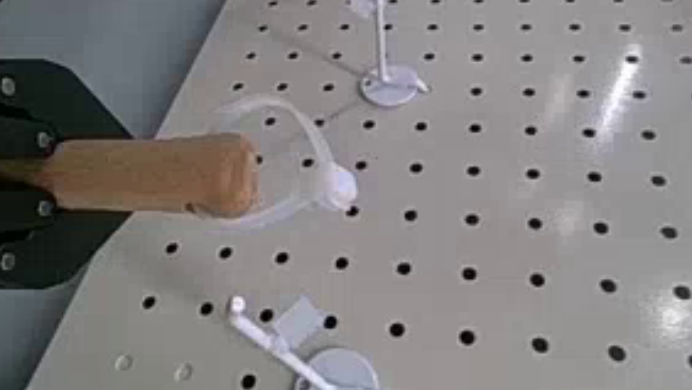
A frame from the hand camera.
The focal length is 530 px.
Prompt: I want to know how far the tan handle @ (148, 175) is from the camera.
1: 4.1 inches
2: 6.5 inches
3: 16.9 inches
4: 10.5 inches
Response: 1

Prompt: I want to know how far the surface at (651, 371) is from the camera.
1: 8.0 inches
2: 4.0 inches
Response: 1

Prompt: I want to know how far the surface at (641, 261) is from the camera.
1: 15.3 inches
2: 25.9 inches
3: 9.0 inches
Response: 3

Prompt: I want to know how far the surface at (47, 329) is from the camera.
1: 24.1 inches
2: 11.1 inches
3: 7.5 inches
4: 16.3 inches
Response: 2

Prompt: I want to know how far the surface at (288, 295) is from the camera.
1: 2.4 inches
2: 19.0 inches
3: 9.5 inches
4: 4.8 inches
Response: 3

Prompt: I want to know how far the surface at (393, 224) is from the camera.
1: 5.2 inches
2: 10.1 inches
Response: 2

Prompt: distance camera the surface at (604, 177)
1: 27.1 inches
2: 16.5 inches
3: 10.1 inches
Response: 3

